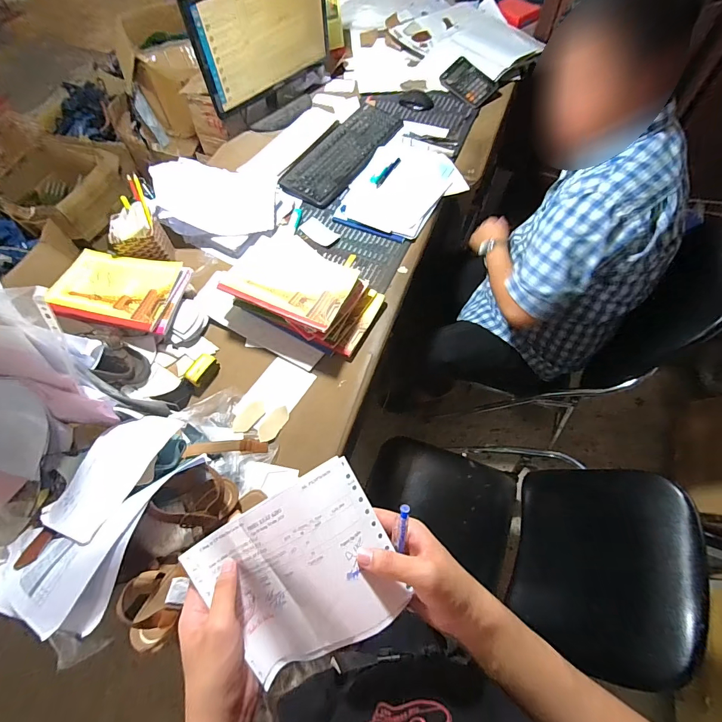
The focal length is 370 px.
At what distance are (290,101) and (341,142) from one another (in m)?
0.331

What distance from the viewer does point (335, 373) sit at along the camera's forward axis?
0.780 meters

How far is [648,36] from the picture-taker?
0.611 m

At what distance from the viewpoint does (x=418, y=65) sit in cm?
131.8

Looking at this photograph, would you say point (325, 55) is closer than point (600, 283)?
No

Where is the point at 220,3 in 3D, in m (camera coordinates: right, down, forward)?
(-0.351, -0.893, 0.925)

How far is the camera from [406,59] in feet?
4.444

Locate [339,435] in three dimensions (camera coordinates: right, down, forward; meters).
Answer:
(-0.043, 0.147, 0.725)

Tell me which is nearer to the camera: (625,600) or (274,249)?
(625,600)

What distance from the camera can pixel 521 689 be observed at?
31.5 centimetres

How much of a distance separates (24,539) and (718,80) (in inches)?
97.25

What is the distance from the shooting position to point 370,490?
3.506 ft

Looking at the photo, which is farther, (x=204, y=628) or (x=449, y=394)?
(x=449, y=394)

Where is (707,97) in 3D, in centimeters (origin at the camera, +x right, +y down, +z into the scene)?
(136.5, -103.7, 145.6)

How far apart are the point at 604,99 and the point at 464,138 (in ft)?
1.755

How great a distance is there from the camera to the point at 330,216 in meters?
1.006

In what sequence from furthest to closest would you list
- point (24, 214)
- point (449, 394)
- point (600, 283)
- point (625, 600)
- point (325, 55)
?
point (24, 214)
point (449, 394)
point (325, 55)
point (600, 283)
point (625, 600)

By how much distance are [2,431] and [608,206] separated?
3.869 ft

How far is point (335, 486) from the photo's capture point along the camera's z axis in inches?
14.08

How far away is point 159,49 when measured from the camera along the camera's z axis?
1.539 metres

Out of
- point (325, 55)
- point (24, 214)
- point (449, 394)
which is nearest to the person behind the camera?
point (325, 55)

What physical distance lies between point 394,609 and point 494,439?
4.355 ft

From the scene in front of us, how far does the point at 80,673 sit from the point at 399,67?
238.6 cm
